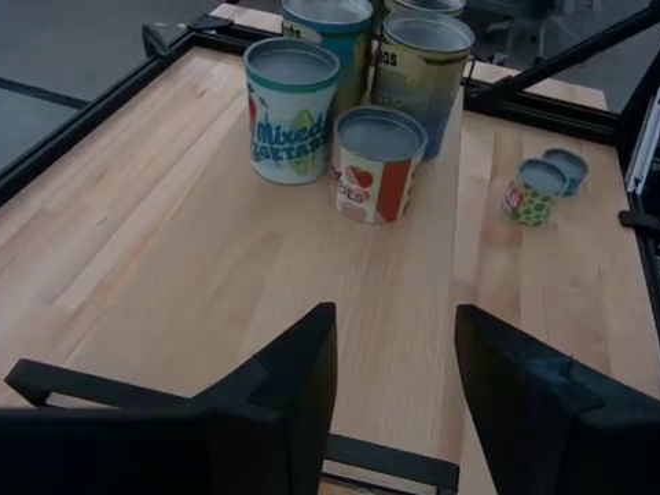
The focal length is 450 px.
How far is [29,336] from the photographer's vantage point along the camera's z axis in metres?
0.41

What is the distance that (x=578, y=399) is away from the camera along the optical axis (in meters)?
0.06

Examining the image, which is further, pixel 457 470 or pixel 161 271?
pixel 161 271

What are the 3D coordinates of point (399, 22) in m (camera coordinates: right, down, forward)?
(0.052, -0.166, 0.324)

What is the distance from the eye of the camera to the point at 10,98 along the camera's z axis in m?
2.16

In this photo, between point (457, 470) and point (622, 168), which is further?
point (622, 168)

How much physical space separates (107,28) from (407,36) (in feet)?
9.70

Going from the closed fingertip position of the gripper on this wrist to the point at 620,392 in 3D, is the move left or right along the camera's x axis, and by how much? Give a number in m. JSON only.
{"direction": "right", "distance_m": 0.024}

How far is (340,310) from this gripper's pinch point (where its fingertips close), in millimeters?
167

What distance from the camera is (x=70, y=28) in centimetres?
264.7

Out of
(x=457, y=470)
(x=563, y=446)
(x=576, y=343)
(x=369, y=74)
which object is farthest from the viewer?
(x=576, y=343)

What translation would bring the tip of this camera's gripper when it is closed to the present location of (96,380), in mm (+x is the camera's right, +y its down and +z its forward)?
(-122, 39, 97)

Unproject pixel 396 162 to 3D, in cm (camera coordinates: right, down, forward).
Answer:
(4.4, -5.6, 29.1)

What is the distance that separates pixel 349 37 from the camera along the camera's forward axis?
12.65 inches

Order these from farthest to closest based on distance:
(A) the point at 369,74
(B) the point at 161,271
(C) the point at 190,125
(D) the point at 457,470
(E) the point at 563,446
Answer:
1. (C) the point at 190,125
2. (A) the point at 369,74
3. (B) the point at 161,271
4. (D) the point at 457,470
5. (E) the point at 563,446

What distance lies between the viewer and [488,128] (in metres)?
0.69

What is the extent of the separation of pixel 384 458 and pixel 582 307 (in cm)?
38.0

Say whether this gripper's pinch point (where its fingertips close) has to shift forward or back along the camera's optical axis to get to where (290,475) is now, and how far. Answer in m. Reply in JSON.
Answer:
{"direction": "back", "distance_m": 0.047}

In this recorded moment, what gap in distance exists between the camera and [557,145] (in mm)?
668

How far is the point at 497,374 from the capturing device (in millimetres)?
80

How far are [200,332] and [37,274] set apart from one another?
290 mm

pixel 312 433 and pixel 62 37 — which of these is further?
pixel 62 37

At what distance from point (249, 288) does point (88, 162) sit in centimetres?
39.9

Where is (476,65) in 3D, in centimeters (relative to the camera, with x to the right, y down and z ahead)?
(27.4, -34.0, 81.1)

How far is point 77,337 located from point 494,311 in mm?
401

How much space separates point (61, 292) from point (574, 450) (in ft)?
1.59

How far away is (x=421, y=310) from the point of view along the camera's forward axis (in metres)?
0.28
